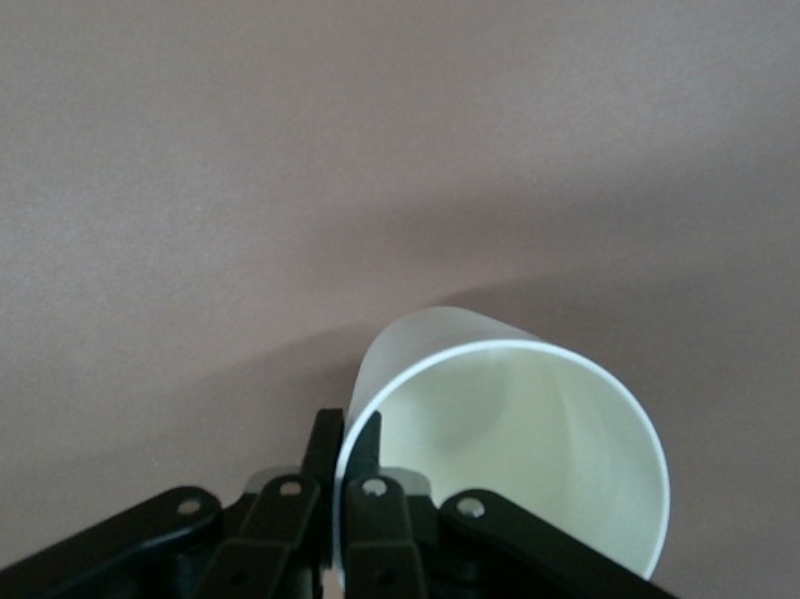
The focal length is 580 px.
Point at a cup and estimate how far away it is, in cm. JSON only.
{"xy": [523, 457], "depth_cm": 19.3}
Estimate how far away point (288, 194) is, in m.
0.248
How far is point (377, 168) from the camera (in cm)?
25.0
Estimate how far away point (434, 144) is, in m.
0.252
